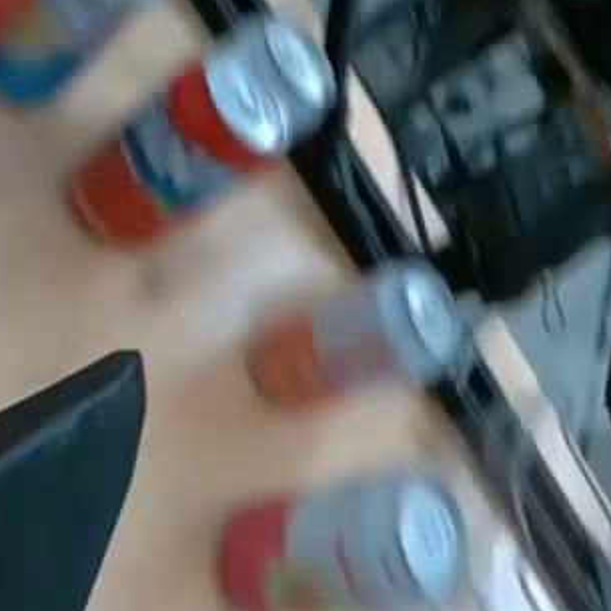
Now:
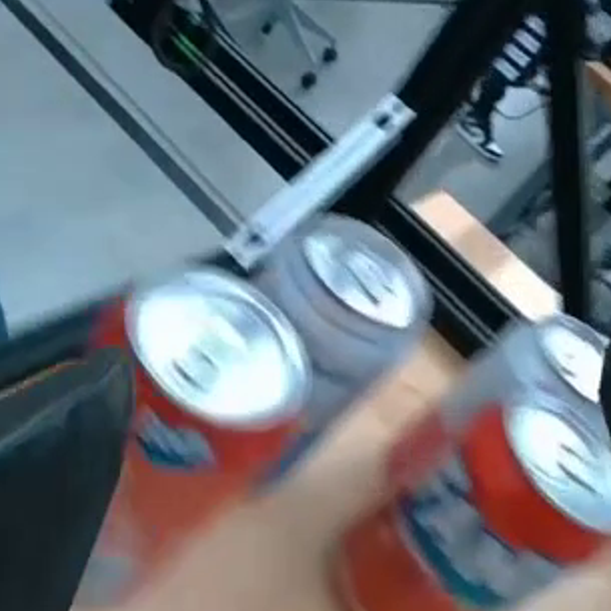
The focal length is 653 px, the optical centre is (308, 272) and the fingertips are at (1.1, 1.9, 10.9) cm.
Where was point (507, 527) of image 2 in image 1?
[191, 133]
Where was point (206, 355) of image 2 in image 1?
out of view
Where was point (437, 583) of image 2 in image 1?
[141, 184]
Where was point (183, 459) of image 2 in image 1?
out of view
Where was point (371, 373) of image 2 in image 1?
[119, 8]
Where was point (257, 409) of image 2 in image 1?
out of view
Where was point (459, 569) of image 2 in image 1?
[156, 171]
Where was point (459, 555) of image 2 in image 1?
[157, 157]
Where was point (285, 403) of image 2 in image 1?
out of view
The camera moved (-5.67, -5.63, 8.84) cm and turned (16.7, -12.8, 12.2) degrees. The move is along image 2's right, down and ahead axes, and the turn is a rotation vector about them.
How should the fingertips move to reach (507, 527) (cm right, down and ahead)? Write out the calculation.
Match in image 1: (191, 133)
Lens distortion: small
With the camera's turn undone = (191, 133) rotated by (-16.7, 12.8, -12.2) degrees = (333, 337)
Disparity in y = 337 - 527 = -190 px
Pixels from centre = 337 - 272 = 65 px
Depth = (focal length * move down - pixels from centre * move ahead) / disparity = (653 * (-5.63) - 65 * 8.84) / (-190) = (-3676.39 - 574.6) / (-190) = -4250.99 / (-190) = 22.4 cm
Right of the camera = (x - centre x) * depth / focal length = (507 - 308) * 22.4 / 653 = 6.8 cm
Down from the camera = (y - centre y) * depth / focal length = (527 - 272) * 22.4 / 653 = 8.7 cm
From the fingertips = (right, down, depth) - fingertips = (6.8, 8.7, 22.4) - (1.1, 1.9, 10.9) = (5.7, 6.8, 11.5) cm
Between the fingers? no
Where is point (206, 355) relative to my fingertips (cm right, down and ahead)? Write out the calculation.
Match in image 1: out of view, so can't triangulate
Depth ~ 17.6 cm
Right of the camera = (x - centre x) * depth / focal length = (206 - 308) * 17.6 / 653 = -2.7 cm
Down from the camera = (y - centre y) * depth / focal length = (355 - 272) * 17.6 / 653 = 2.2 cm
From the fingertips = (right, down, depth) - fingertips = (-2.7, 2.2, 17.6) - (1.1, 1.9, 10.9) = (-3.8, 0.3, 6.7) cm
Between the fingers? no
